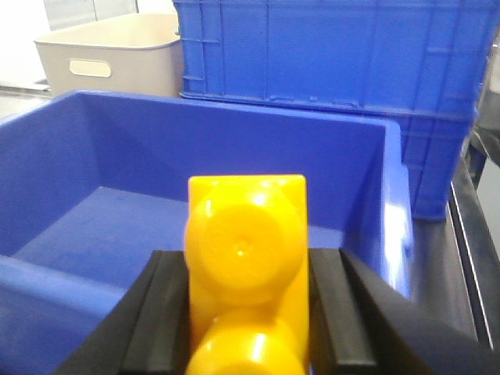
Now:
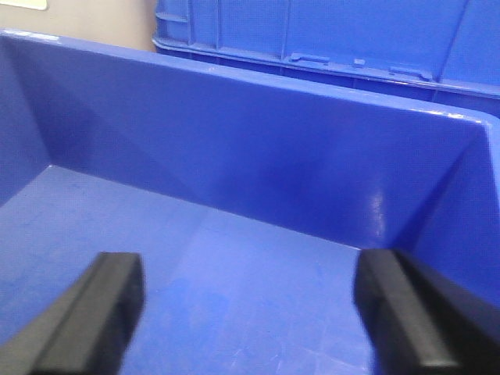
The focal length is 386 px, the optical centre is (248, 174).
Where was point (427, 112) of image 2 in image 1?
[352, 120]
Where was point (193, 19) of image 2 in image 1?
[207, 77]
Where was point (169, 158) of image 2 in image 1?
[189, 170]
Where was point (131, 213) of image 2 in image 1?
[161, 212]
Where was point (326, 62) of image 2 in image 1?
[292, 100]
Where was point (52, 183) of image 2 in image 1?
[102, 197]
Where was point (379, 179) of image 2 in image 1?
[330, 170]
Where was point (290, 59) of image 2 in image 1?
[269, 99]
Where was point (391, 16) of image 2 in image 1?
[328, 69]
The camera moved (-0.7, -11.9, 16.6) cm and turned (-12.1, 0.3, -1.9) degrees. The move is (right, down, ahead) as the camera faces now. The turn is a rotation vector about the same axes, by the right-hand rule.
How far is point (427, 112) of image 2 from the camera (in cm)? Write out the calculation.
Match in image 1: (352, 120)
Lens distortion: small
Without the rotation = (352, 120) rotated by (12.1, -0.3, 1.9) degrees = (359, 37)
Parallax in y = 37 − 112 = -75 px
Pixels from centre = 37 − 174 = -137 px
Depth = (focal length × move down − pixels from centre × move ahead) / parallax = (386 × (-11.9) − (-137) × 16.6) / (-75) = (-4593.4 − (-2274.2)) / (-75) = -2319.2 / (-75) = 30.9 cm
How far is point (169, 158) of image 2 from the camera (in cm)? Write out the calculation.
Match in image 1: (189, 170)
Lens distortion: small
Without the rotation = (189, 170) rotated by (12.1, -0.3, 1.9) degrees = (187, 85)
Parallax in y = 85 − 158 = -73 px
Pixels from centre = 85 − 174 = -89 px
Depth = (focal length × move down − pixels from centre × move ahead) / parallax = (386 × (-11.9) − (-89) × 16.6) / (-73) = (-4593.4 − (-1477.4)) / (-73) = -3116 / (-73) = 42.7 cm
